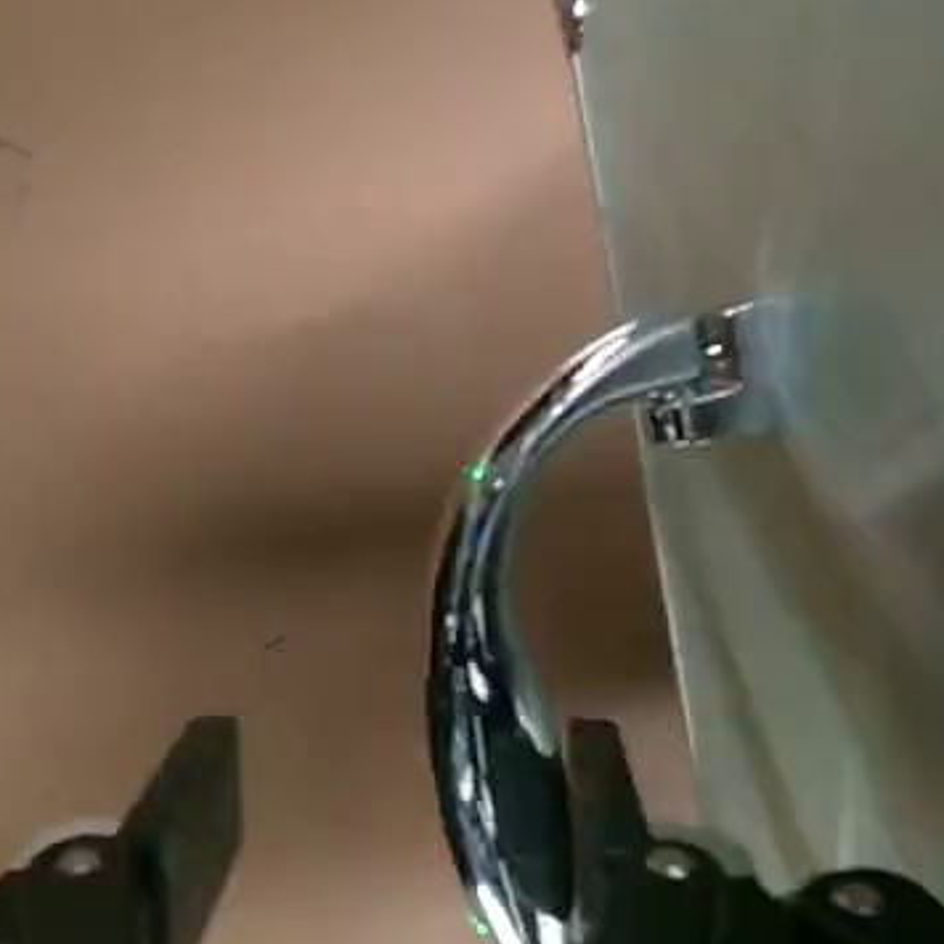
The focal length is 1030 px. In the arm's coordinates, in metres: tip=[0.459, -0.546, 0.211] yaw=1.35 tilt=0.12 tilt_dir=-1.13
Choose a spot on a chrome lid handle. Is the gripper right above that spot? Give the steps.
Chrome lid handle: at (497, 629)
Where the gripper would land: (412, 747)
Gap right in the image ≈ 0.013 m
Gap up in the image ≈ 0.019 m
Image right, in the arm's axes = (cos(yaw), sin(yaw)) = (cos(1.35), sin(1.35)) = (0.219, 0.976)
Image up, in the arm's axes = (-sin(yaw), cos(yaw)) = (-0.976, 0.219)
Move = gap right × image right + gap up × image up = 0.013 × (0.219, 0.976) + 0.019 × (-0.976, 0.219) = (-0.016, 0.017) m
Target = tip + move = (0.459, -0.546) + (-0.016, 0.017) = (0.443, -0.529) m
Length of the move = √((-0.016)² + 0.017²) = 0.023 m
Lined up (within 0.02 m)? 0.023 ≥ 0.02, so no
